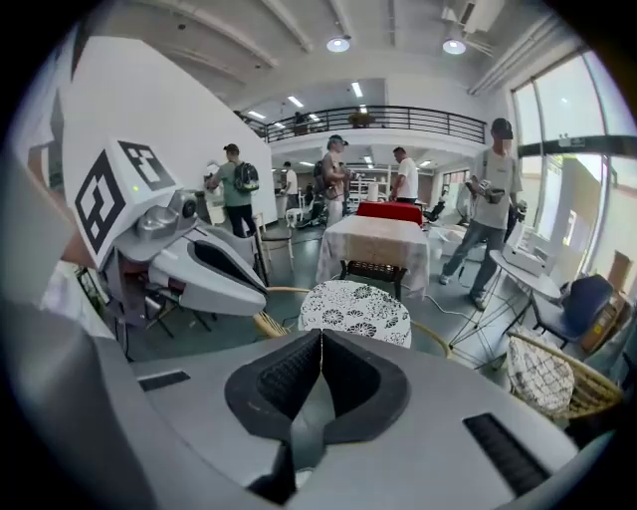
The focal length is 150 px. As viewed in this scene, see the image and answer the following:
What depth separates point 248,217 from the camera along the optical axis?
2227mm

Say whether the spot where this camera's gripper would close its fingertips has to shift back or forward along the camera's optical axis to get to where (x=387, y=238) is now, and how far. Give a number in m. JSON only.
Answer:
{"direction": "forward", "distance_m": 0.694}

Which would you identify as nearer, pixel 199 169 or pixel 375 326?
pixel 375 326

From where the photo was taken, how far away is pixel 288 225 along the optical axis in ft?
12.341

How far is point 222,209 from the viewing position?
205.8 cm

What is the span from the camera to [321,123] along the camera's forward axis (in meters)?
4.106

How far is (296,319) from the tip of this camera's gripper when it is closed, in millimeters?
1109

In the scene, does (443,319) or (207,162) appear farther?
(207,162)

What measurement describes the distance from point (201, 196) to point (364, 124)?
16.203 ft

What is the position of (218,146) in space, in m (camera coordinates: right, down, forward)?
(-1.890, -2.001, 2.058)

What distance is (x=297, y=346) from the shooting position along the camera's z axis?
0.080 metres

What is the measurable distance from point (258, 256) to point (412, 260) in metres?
1.073

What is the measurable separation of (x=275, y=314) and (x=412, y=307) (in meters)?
1.195

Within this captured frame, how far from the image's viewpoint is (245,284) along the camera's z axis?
129 millimetres

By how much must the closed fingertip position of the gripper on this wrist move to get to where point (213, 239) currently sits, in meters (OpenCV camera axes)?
(-0.115, -0.072, 0.040)

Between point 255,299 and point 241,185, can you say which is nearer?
point 255,299

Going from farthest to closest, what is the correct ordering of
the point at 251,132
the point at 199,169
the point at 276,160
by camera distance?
the point at 276,160 > the point at 251,132 > the point at 199,169

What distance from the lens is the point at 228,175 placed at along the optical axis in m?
1.802

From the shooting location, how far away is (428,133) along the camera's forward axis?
117.30 inches

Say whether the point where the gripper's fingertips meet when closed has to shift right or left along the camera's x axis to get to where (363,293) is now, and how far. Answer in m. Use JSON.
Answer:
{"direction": "right", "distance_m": 0.203}

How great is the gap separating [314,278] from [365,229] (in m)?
0.920

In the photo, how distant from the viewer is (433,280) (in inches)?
60.40

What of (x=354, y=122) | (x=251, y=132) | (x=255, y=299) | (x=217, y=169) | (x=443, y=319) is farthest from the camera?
(x=354, y=122)

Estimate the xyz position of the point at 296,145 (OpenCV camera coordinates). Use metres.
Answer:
(-0.853, -3.673, 4.298)

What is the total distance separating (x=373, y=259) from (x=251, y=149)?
11.951 feet

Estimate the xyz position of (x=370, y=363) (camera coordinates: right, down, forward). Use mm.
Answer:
(23, 51, 61)

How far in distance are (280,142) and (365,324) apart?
5952 millimetres
